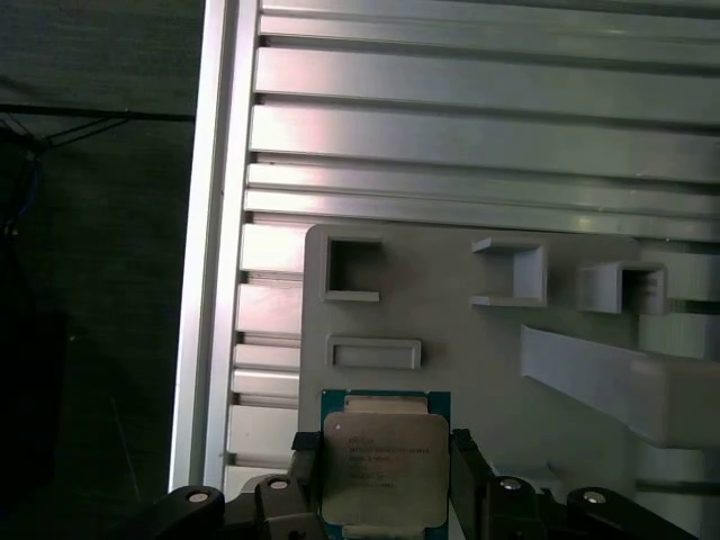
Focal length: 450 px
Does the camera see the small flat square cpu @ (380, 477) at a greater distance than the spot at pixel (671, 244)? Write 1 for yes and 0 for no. 0
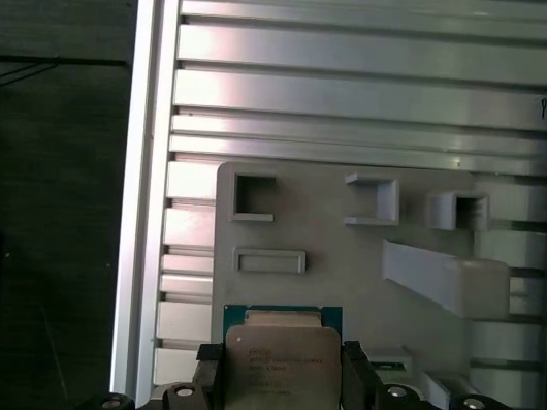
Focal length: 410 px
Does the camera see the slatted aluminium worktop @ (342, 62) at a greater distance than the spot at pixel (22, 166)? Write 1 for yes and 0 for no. 0
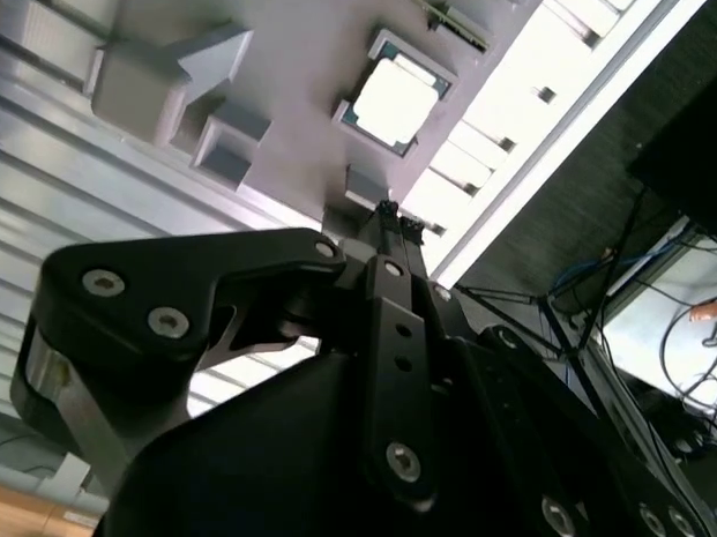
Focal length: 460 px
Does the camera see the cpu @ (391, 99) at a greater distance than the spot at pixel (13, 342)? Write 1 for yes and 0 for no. 0
